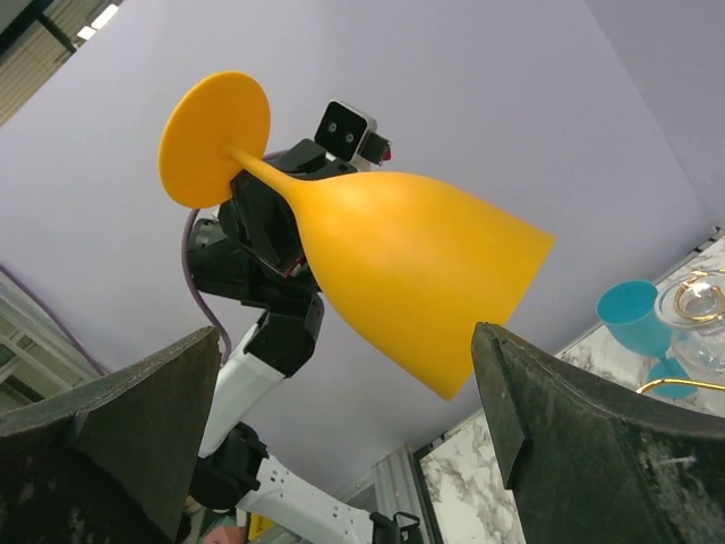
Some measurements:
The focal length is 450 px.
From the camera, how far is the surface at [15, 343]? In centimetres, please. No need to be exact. Around 225 centimetres
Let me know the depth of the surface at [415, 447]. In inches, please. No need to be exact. Around 37 inches
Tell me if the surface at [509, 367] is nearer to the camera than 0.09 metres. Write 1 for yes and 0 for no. 0
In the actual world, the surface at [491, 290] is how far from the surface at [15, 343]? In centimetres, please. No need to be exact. Around 281 centimetres
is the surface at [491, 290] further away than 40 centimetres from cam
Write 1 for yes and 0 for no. 0
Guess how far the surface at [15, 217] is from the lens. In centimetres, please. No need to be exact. Around 72 centimetres
